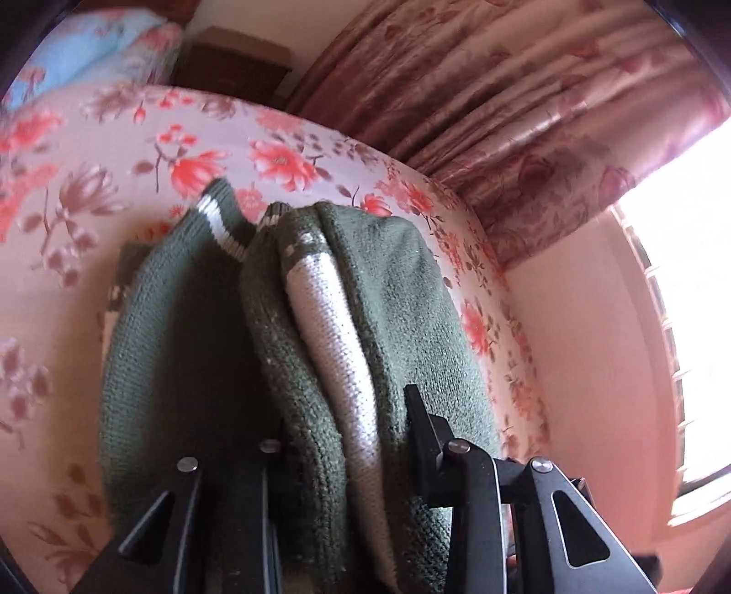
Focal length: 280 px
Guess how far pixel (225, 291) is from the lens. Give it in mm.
133 mm
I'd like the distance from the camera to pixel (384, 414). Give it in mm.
89 mm
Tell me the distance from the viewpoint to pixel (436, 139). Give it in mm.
507 mm
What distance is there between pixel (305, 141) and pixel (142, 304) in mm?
270 mm
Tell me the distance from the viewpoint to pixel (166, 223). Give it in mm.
147 mm
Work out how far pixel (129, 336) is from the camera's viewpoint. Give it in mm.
87 mm
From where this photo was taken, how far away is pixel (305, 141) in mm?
275 mm
